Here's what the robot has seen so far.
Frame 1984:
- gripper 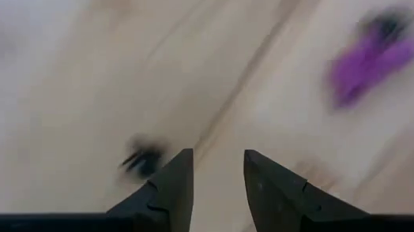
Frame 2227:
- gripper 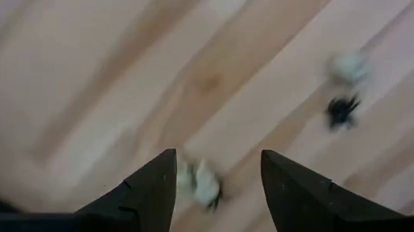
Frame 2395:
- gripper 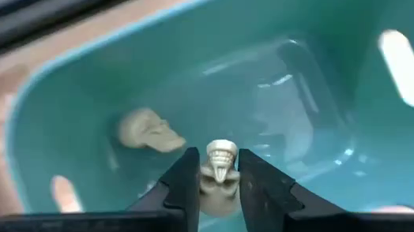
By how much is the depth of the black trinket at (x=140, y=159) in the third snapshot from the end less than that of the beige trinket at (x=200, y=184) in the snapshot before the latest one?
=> 1.5 inches.
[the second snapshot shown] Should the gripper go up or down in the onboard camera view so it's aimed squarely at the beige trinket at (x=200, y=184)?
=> Down.
